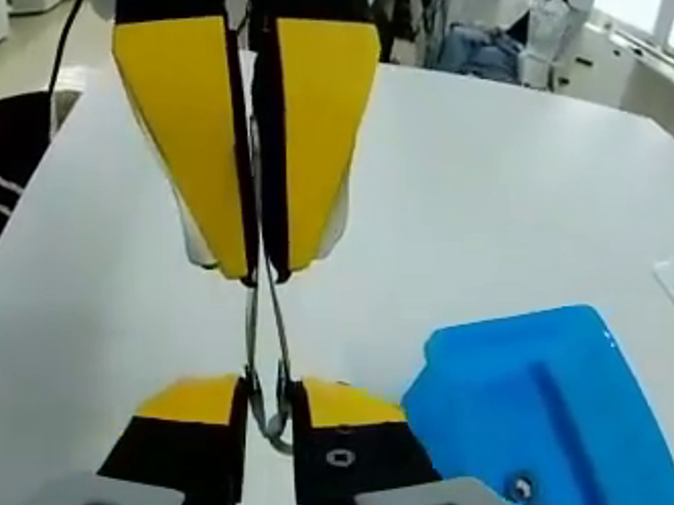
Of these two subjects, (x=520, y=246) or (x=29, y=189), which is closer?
(x=29, y=189)

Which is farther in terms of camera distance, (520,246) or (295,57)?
(520,246)

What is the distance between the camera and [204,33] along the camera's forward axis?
0.067 m

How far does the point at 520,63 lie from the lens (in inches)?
74.36

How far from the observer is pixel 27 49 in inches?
84.21

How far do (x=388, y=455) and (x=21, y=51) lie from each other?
324.7 centimetres

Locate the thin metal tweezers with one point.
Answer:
(252,325)

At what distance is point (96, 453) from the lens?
6.34 inches

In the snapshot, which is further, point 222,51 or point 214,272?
point 214,272

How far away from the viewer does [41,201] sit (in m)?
0.261

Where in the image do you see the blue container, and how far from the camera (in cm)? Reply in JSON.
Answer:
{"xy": [575, 390], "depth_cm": 22.6}

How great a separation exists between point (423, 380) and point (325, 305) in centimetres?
8.3

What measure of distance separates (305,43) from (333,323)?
19.6 cm

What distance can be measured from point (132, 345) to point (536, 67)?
7.378 ft

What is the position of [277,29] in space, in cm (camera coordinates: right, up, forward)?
(-1.0, 4.2, 7.2)

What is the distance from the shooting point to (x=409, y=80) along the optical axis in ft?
1.908

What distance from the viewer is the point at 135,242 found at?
0.260 meters

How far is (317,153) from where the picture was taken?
76mm

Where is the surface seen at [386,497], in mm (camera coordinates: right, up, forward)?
(10, -41, 63)
